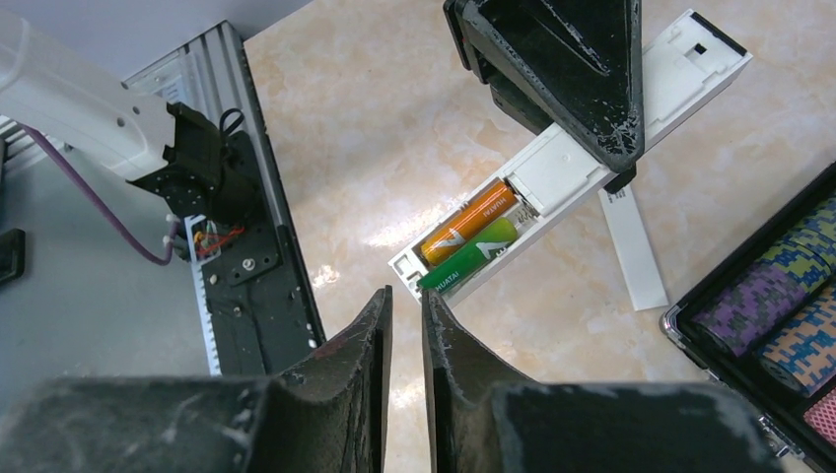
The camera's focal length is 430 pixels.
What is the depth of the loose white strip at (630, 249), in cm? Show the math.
Real size ≈ 3.0 cm
Opposite edges: (616, 254), (650, 243)
Size in the image = √((650 − 616)² + (254 − 243)²) = 36 px
Distance = focal length × real size ÷ size in the image = 430 × 3.0 ÷ 36 = 35.8 cm
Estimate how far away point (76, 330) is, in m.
0.54
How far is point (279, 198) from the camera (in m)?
0.51
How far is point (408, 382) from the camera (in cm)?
40.4
